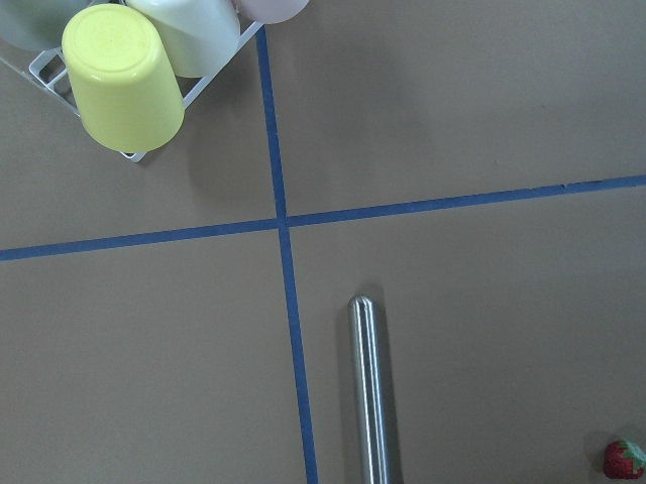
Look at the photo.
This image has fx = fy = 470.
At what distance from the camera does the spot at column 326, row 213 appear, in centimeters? 43.3 centimeters
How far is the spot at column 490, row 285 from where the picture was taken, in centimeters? 43.0 centimeters
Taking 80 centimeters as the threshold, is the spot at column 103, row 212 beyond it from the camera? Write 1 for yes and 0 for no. 0
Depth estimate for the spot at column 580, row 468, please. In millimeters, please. 418 millimeters
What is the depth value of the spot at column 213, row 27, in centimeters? 32.4 centimeters
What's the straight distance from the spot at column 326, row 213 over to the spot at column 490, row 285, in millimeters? 164 millimeters
